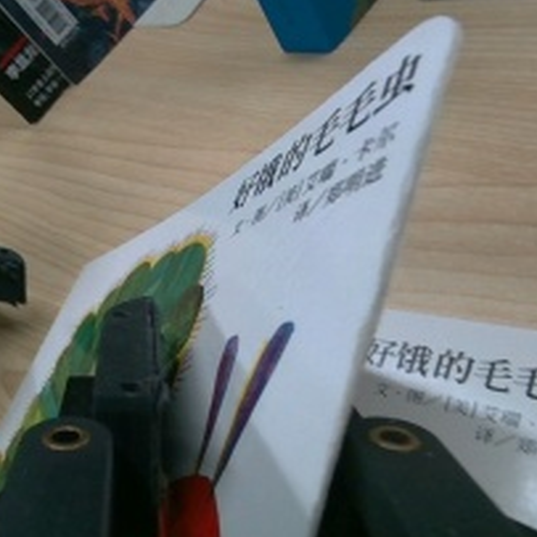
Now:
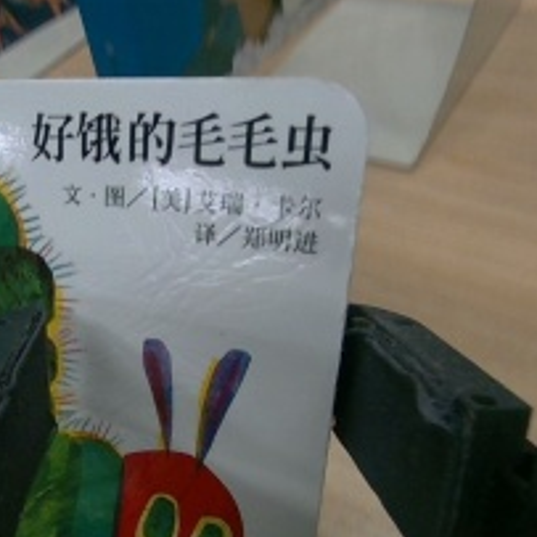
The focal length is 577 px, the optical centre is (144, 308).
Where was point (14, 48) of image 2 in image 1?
out of view
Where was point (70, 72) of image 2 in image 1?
out of view
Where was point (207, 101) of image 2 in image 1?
moved
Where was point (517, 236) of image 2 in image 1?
out of view
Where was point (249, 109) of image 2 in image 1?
moved
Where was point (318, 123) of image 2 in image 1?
moved
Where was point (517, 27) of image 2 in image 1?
out of view
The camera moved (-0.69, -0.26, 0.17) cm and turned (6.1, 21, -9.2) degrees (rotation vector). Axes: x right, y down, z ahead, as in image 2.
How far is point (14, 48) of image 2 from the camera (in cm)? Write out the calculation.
In image 1: out of view, so can't triangulate
Estimated depth ≈ 36.1 cm
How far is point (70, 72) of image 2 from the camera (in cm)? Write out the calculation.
In image 1: out of view, so can't triangulate
Estimated depth ≈ 32.7 cm
